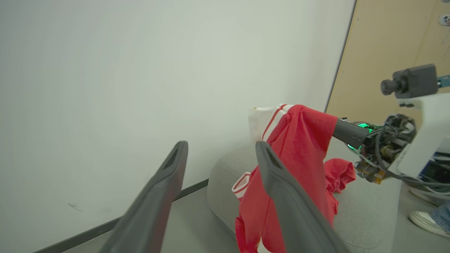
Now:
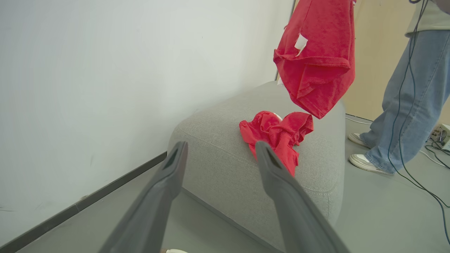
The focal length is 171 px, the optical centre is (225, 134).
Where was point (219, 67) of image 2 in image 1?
[263, 107]
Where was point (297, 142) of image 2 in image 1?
[338, 190]
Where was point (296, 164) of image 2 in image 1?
[335, 213]
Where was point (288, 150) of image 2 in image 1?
[326, 195]
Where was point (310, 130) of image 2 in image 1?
[352, 178]
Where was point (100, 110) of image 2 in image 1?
[161, 138]
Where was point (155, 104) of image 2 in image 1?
[204, 136]
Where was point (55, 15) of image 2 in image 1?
[143, 68]
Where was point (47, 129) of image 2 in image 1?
[122, 150]
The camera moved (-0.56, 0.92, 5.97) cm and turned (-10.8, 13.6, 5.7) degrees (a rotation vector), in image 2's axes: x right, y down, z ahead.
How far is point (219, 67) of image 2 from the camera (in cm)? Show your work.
Match in image 1: (263, 107)
Lens distortion: small
Corrected for the turn = (263, 107) rotated by (10.8, -13.6, -5.7) degrees = (218, 72)
Shift in y = 72 - 67 = 5 px, too small to triangulate
Depth by eye ≈ 109.4 cm
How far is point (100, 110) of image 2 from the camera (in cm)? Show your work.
Match in image 1: (161, 138)
Lens distortion: small
Corrected for the turn = (161, 138) rotated by (10.8, -13.6, -5.7) degrees = (107, 113)
Shift in x = 107 - 100 = 7 px, too small to triangulate
Depth by eye ≈ 60.6 cm
